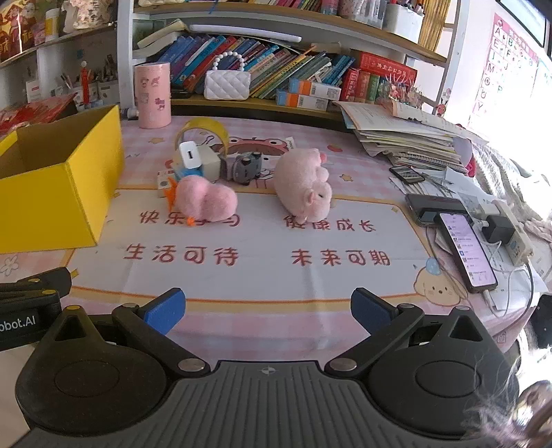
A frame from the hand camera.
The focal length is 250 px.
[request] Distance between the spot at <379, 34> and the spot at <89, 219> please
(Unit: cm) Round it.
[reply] About 77 centimetres, straight-line.
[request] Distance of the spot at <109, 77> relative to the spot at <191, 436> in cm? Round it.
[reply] About 103 centimetres.
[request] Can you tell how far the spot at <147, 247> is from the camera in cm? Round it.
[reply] Looks like 28 centimetres.
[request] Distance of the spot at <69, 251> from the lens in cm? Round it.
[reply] 26 centimetres, roughly.
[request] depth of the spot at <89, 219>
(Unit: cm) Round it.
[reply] Maybe 25 centimetres.
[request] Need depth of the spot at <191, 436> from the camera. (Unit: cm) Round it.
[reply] 3 centimetres, roughly.
